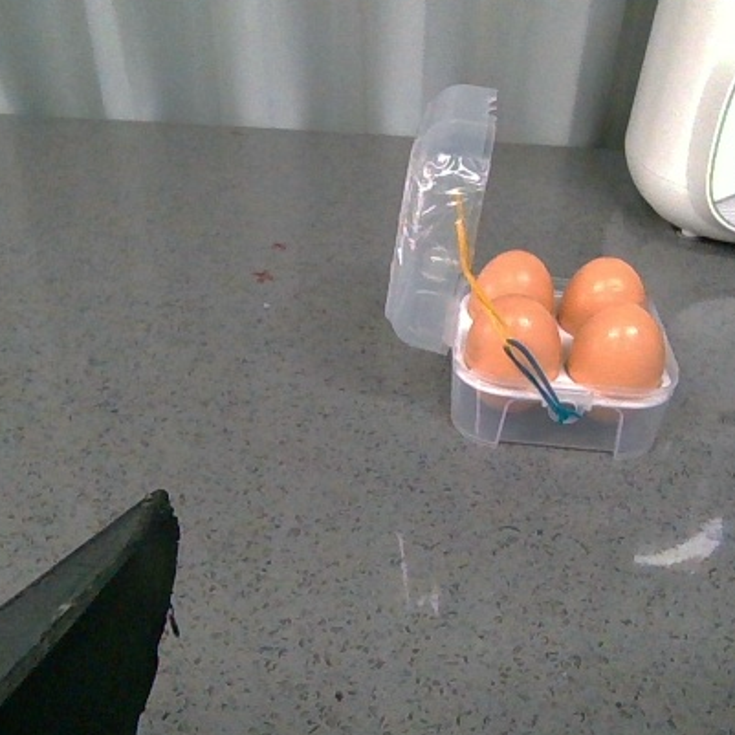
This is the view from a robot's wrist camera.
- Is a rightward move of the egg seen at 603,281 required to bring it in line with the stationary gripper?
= No
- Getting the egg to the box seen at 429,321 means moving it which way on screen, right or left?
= left
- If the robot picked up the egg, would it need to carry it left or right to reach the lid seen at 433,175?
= left
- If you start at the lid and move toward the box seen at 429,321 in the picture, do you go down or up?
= down
